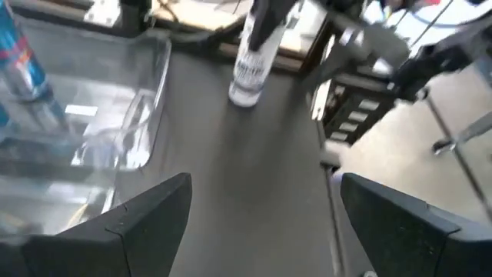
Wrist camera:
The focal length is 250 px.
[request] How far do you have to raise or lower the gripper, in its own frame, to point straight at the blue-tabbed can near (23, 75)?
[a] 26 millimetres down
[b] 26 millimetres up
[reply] b
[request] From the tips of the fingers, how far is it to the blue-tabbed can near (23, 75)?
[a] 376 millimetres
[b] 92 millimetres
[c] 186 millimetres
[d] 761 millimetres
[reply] a
